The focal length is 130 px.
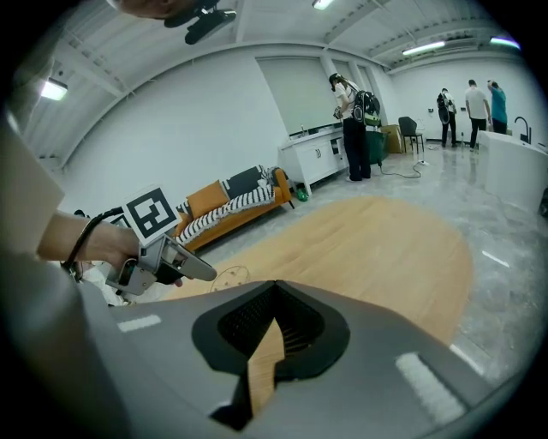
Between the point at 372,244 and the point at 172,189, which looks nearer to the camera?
the point at 372,244

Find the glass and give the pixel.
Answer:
(229, 276)

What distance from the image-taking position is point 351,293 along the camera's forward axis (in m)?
0.20

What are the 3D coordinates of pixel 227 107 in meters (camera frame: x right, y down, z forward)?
(-0.706, -1.604, 1.479)

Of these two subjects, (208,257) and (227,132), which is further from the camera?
(227,132)

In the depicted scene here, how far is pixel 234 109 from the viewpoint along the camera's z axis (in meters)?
1.52

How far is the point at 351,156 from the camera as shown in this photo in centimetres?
153.7

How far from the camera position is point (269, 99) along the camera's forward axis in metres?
1.62

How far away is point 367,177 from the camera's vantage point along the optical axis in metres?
1.61

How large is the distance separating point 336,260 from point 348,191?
1.52 metres

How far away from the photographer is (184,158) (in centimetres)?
151.9

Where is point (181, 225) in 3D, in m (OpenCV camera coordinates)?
(-1.143, 0.088, 1.373)

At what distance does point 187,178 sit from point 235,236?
1112 mm

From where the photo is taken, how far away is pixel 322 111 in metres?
2.10

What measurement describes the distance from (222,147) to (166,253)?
1956mm

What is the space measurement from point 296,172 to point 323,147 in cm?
54.1

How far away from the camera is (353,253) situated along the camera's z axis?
0.895 feet

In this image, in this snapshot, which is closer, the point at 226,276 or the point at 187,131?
the point at 226,276
